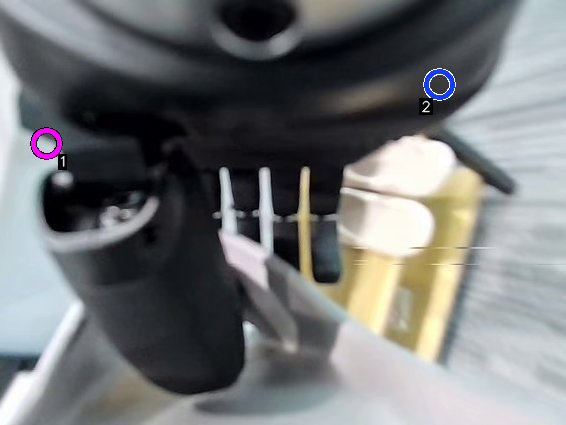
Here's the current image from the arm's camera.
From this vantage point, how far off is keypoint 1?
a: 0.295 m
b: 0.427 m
b
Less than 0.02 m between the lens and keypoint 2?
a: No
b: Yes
a
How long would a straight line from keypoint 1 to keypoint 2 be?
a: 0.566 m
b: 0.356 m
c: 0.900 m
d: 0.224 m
a
